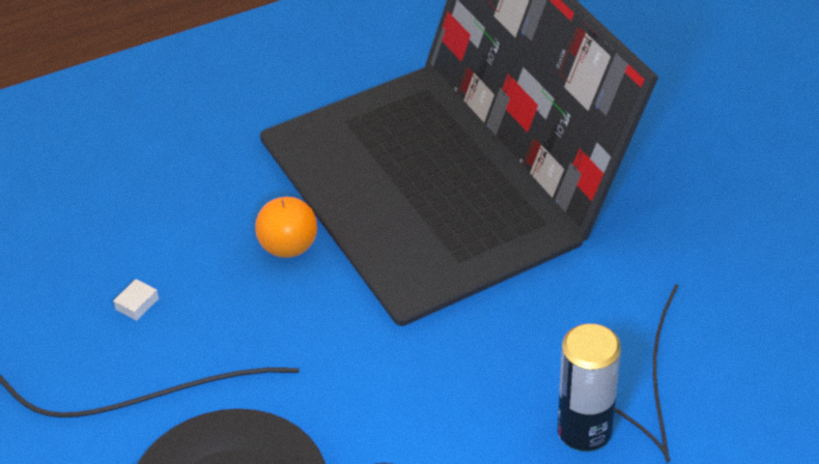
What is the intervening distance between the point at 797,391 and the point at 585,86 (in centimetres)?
38.1

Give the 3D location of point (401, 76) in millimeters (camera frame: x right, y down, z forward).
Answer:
(-10, -188, 1796)

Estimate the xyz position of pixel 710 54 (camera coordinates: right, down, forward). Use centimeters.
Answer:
(37.0, -21.8, 182.3)

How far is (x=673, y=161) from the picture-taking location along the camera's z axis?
5.555ft

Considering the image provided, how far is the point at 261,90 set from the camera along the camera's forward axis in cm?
180.6

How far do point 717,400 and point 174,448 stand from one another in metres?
0.531

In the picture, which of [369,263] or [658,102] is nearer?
[369,263]

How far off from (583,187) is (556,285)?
0.362 feet

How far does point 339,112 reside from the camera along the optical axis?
175.4 centimetres

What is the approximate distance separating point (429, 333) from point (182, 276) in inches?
11.01

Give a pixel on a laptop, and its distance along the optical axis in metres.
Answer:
[471,152], 1.697 metres

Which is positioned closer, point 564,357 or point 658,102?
point 564,357

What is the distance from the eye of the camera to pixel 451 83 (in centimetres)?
176.5

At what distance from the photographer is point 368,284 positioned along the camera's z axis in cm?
157.0

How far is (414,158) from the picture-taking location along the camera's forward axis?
1694 mm

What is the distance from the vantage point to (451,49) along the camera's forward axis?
1.758 m

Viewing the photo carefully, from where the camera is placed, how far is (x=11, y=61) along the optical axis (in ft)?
10.796

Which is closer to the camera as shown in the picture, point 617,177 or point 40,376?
point 40,376
